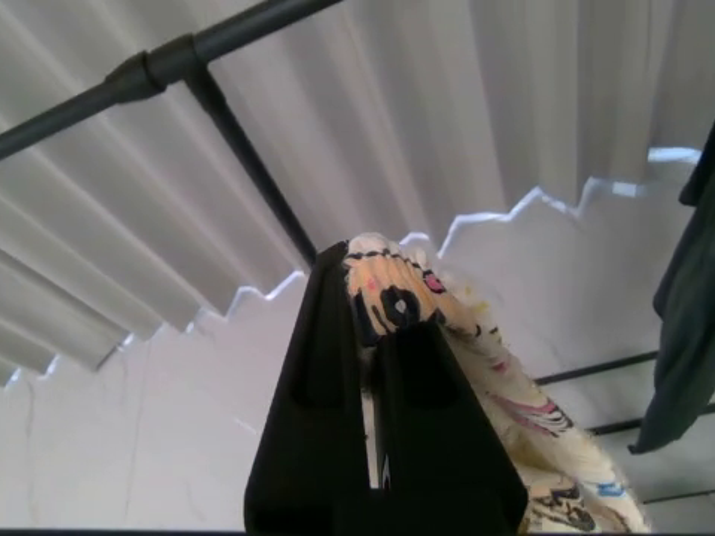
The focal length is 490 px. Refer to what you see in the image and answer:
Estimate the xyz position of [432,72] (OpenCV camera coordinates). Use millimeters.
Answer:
(177, -468, 1180)

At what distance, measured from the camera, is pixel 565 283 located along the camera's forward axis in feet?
4.611

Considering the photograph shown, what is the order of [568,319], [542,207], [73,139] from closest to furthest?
[73,139] < [568,319] < [542,207]

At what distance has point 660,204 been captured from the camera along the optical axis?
1.451 meters

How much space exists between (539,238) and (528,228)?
0.172 feet

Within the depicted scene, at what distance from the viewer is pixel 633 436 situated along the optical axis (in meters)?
1.145

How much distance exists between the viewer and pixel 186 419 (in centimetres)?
153.9

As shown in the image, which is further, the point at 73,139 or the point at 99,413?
the point at 99,413

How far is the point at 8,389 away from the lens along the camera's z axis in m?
1.833

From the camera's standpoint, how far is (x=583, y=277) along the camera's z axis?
139.9cm

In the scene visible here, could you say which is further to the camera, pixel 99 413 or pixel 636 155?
pixel 99 413

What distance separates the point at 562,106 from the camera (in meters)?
1.273

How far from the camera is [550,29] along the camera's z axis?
44.22 inches

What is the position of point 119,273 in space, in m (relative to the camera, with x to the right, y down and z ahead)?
(-0.775, 0.018, 1.516)

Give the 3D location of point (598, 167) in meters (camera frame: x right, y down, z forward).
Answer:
(0.698, -0.293, 1.482)

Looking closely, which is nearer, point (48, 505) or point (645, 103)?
point (645, 103)

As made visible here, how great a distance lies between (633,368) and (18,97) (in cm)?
158.1

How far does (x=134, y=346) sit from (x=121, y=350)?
0.195ft

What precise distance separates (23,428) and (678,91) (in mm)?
2368

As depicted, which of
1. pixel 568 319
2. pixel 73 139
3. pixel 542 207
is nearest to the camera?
pixel 73 139

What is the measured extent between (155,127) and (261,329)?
0.757 meters

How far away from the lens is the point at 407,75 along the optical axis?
117.5 cm

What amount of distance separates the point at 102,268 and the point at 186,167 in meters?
0.492
